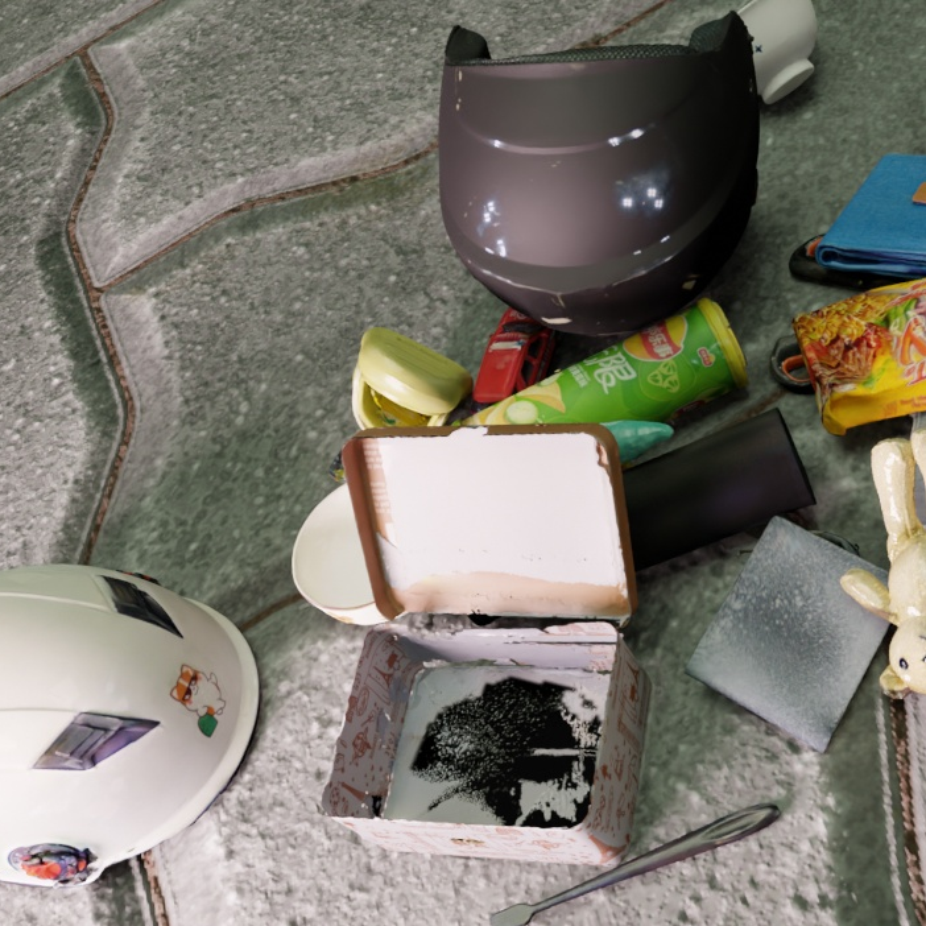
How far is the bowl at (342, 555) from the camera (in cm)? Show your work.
Edge pixels: (332, 491), (372, 625)
Physical span: about 10.0 cm
Apparent span = sqrt((372 - 332)^2 + (625 - 491)^2) = 140 px
Focal length: about 1210 px
Depth = focal length * physical span / apparent span = 1210 * 10.0 / 140 = 86.4 cm
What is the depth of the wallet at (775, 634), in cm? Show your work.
Edge pixels: (846, 549), (752, 713)
Physical span: about 11.6 cm
Apparent span = sqrt((846 - 752)^2 + (713 - 549)^2) = 189 px
Depth = focal length * physical span / apparent span = 1210 * 11.6 / 189 = 74.3 cm
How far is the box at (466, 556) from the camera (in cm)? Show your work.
Edge pixels: (485, 427), (485, 857)
Physical span: about 26.5 cm
Apparent span = 857 - 427 = 430 px
Depth = focal length * physical span / apparent span = 1210 * 26.5 / 430 = 74.6 cm
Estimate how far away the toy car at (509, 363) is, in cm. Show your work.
Edge pixels: (516, 310), (481, 406)
Physical span: about 8.0 cm
Apparent span = sqrt((516 - 481)^2 + (406 - 310)^2) = 102 px
Depth = focal length * physical span / apparent span = 1210 * 8.0 / 102 = 94.9 cm
